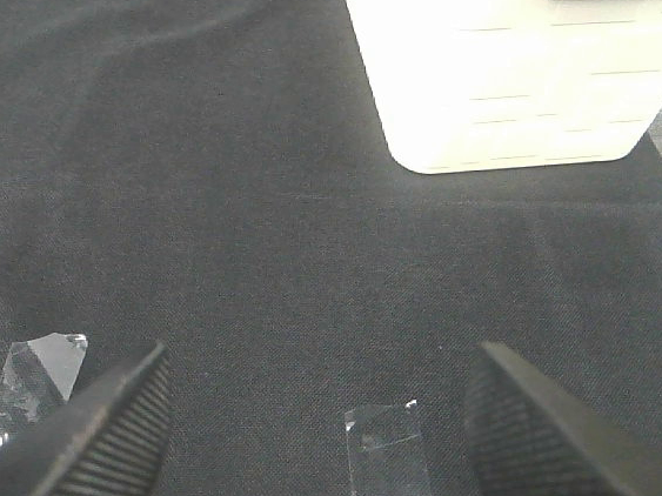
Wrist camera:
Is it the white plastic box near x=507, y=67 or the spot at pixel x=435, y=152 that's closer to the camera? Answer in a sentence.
I'd say the white plastic box near x=507, y=67.

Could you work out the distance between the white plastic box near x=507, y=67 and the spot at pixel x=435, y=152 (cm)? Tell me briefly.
Somewhere around 9.6 cm.

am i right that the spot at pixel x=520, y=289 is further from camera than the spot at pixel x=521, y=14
yes

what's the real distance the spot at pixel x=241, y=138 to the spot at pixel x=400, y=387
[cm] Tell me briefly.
~26.3 cm

